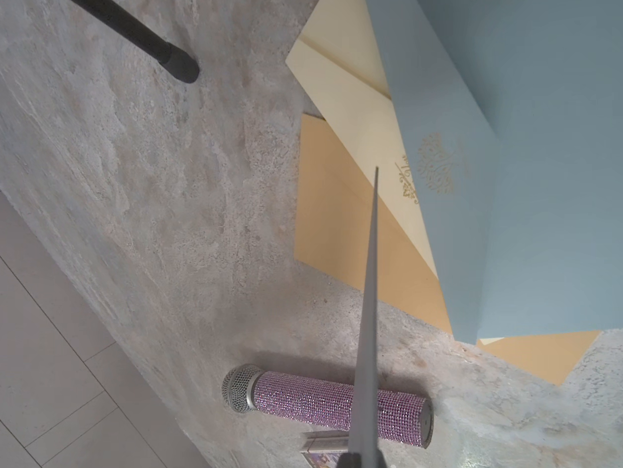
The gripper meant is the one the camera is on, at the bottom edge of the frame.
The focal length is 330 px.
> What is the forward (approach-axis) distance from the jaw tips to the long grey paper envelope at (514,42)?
12.7 centimetres
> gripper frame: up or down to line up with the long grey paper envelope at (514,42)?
Up
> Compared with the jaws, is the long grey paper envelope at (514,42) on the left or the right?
Right
